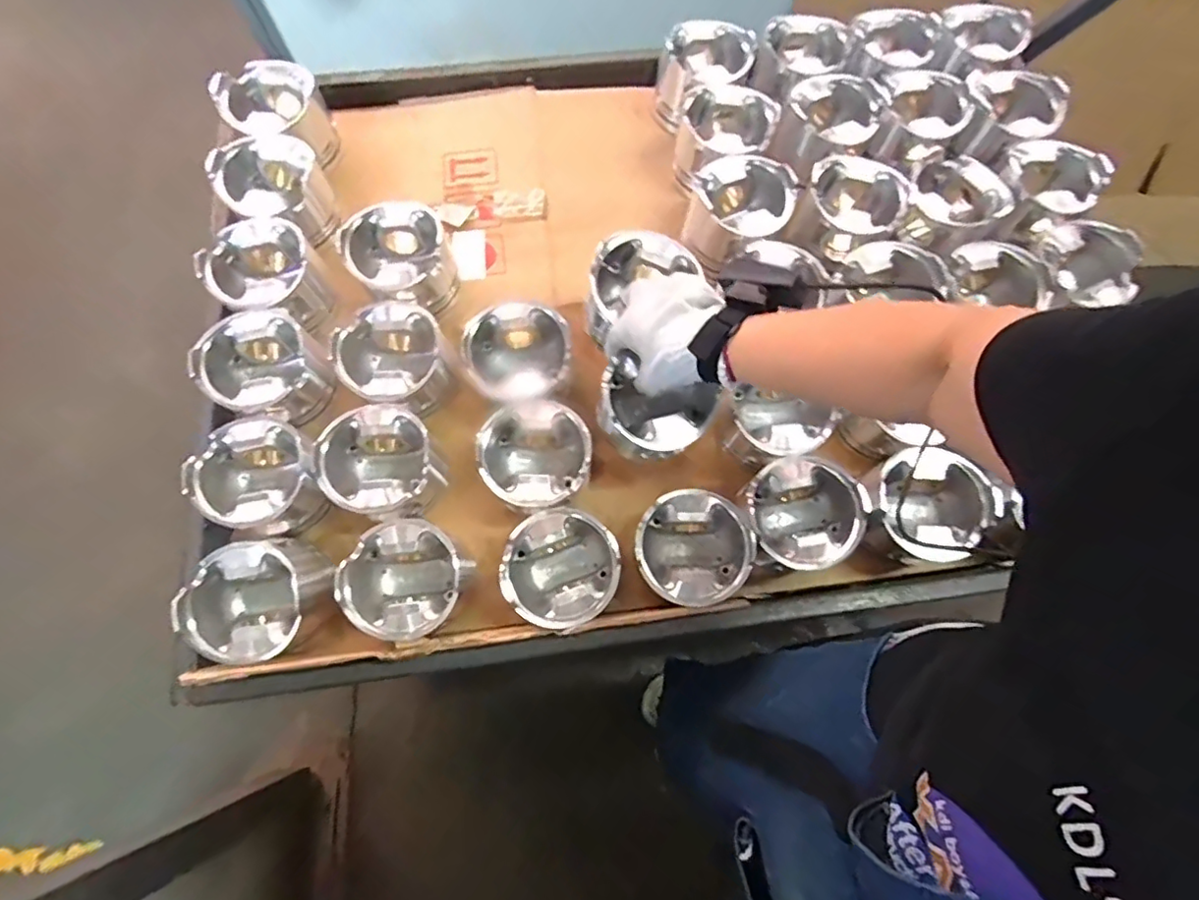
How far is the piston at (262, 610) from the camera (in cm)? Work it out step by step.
Endpoints: (170, 608), (331, 608)
Actual size ≈ 16.1 cm
Size in the image = 331 - 170 = 161 px
Focal length ≈ 590 px
Distance = focal length × actual size / size in the image = 590 × 16.1 / 161 = 59.0 cm
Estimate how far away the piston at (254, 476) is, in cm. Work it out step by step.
Endpoints: (183, 493), (323, 493)
Actual size ≈ 14.5 cm
Size in the image = 323 - 183 = 140 px
Distance = focal length × actual size / size in the image = 590 × 14.5 / 140 = 61.1 cm
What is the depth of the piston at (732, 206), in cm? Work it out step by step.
Endpoints: (679, 240), (788, 168)
Actual size ≈ 15.6 cm
Size in the image = √((788 - 679)² + (240 - 168)²) = 131 px
Distance = focal length × actual size / size in the image = 590 × 15.6 / 131 = 70.3 cm
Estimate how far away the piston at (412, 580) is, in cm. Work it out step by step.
Endpoints: (442, 530), (362, 632)
Actual size ≈ 13.1 cm
Size in the image = √((442 - 362)² + (632 - 530)²) = 130 px
Distance = focal length × actual size / size in the image = 590 × 13.1 / 130 = 59.5 cm
